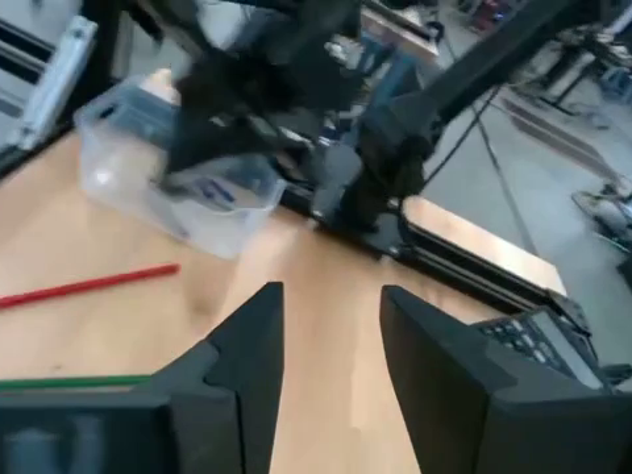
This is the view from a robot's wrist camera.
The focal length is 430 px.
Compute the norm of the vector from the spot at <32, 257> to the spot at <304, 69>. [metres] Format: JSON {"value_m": 0.28}
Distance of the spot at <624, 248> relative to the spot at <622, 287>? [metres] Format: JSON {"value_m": 0.76}
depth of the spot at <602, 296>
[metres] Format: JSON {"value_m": 2.74}
